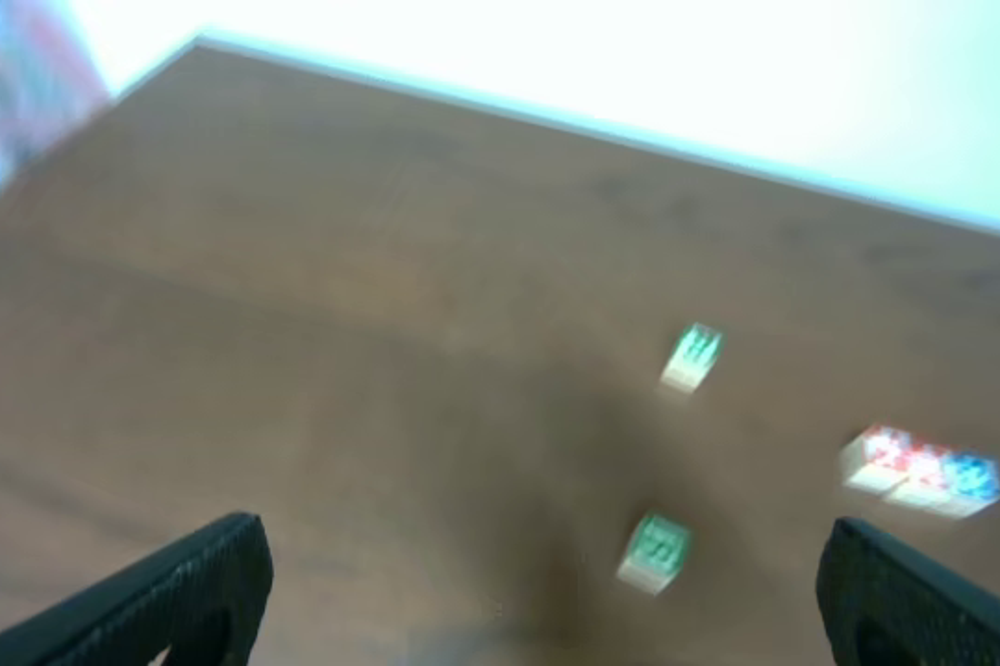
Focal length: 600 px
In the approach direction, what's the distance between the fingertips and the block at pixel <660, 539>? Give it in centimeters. 20.5 cm
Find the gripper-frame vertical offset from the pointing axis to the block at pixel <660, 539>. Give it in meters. 0.204 m down
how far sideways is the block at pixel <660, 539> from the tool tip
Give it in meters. 0.074 m to the right
